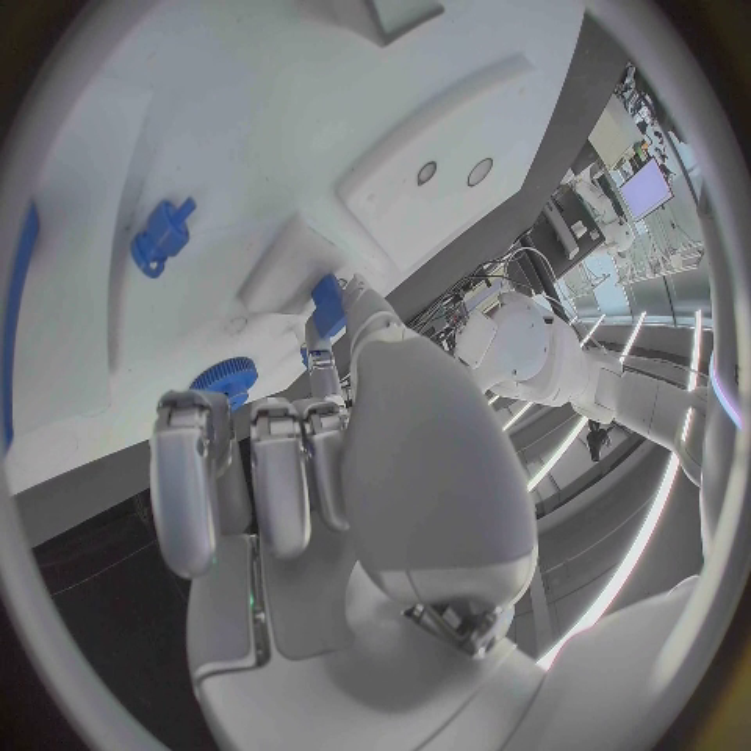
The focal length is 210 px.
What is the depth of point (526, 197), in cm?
21.2
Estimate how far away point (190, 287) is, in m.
0.070
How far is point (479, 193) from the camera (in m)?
0.125
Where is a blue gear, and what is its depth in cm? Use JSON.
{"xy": [227, 380], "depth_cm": 13.9}
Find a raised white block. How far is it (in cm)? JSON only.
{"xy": [294, 266], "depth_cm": 9.8}
